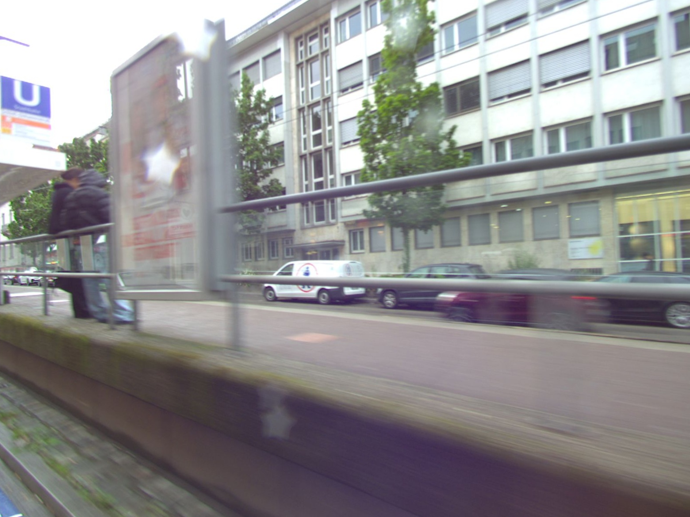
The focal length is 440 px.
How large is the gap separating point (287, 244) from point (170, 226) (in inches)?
46.3

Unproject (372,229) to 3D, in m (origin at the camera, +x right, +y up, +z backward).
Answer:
(0.12, 0.13, -1.97)

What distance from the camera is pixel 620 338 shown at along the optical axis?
27.9 feet

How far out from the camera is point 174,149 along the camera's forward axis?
2.95 m

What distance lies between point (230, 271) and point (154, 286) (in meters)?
0.96

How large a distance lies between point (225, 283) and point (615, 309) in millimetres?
9325

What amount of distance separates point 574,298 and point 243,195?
939cm

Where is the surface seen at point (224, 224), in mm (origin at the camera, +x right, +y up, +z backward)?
(-769, 213, -2772)

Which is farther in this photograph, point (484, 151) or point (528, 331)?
point (528, 331)

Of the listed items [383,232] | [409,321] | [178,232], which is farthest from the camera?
[409,321]

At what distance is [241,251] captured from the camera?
8.68ft

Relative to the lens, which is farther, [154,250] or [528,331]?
[528,331]

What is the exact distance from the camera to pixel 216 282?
2711mm

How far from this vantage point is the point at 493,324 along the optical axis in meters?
11.0

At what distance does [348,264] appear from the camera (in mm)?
2115

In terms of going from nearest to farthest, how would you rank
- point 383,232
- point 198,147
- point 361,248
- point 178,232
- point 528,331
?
point 383,232 < point 361,248 < point 198,147 < point 178,232 < point 528,331

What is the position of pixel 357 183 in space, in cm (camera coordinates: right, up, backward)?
(6, 34, -204)

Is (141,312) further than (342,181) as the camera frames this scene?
Yes

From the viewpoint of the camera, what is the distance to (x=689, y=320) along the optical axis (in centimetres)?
1102

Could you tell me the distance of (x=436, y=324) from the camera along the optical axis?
11011mm

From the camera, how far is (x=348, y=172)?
179 cm

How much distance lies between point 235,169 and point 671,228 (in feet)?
7.45

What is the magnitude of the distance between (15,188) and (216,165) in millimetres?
11496
